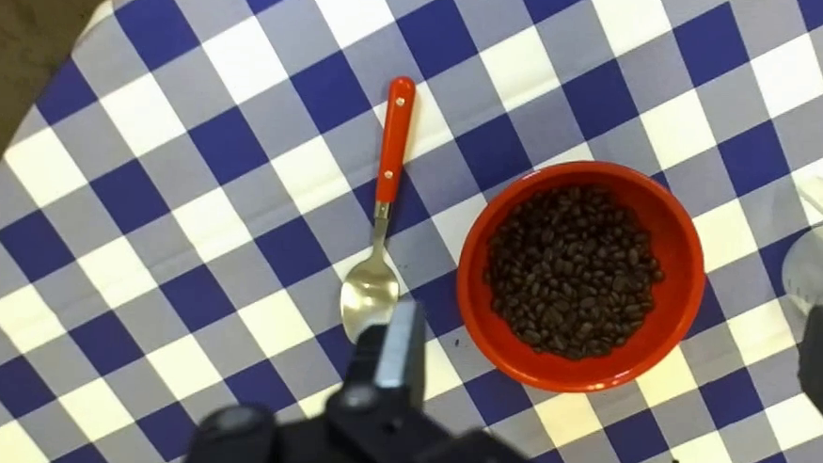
If you cut the photo in half but wanted to keep the jug, which half would you throw away, left or right?
=> left
From which side should air be blown at the jug to move it away from the photo's middle, left or right?
=> left
